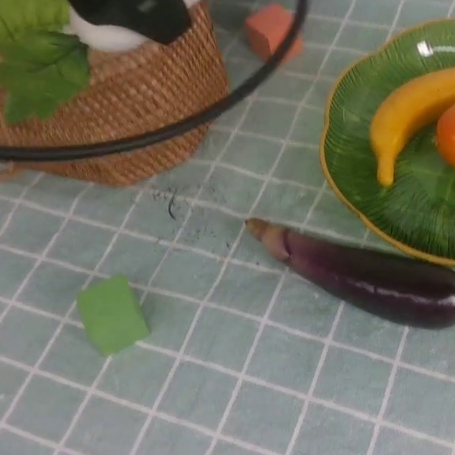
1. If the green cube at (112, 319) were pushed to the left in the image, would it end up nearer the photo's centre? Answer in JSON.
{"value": "no"}
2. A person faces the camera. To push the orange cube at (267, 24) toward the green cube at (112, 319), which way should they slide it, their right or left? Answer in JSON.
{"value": "right"}
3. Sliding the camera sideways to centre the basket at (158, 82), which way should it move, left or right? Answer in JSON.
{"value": "left"}
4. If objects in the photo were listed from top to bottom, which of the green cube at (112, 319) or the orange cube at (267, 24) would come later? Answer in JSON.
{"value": "the green cube"}
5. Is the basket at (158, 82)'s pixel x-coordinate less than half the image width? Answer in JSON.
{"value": "yes"}
